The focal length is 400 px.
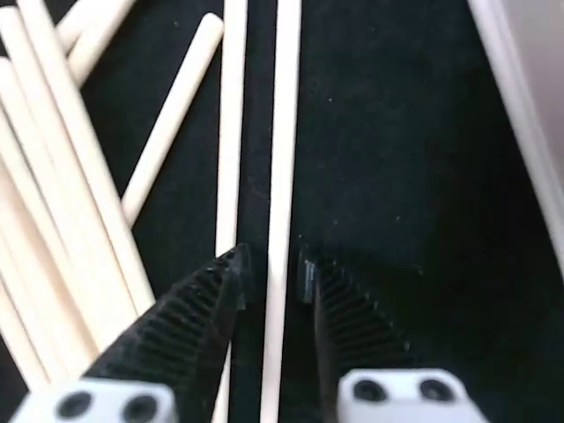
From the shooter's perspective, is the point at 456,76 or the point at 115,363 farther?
the point at 456,76

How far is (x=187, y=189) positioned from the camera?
115 millimetres

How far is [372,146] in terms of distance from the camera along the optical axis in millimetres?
112

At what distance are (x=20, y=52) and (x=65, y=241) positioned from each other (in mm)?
51

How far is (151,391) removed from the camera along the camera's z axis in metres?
0.072

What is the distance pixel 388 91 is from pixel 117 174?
7.8 centimetres

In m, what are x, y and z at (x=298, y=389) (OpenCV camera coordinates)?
(0.007, 0.061, 0.134)

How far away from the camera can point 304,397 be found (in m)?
0.135

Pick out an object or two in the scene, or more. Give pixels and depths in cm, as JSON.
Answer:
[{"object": "single chopstick", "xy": [284, 131], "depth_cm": 11.0}, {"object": "basket wall", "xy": [520, 98], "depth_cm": 10.8}]

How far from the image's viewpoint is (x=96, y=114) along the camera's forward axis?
108mm

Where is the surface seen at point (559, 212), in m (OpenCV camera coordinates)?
(0.083, 0.002, 0.117)

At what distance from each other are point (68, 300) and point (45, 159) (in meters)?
0.043

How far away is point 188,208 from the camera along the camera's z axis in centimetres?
11.6

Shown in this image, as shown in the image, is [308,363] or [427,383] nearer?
[427,383]

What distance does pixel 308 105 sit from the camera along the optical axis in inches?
4.28

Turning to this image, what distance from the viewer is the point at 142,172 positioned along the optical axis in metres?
0.111

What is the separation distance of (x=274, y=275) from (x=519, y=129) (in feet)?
0.264
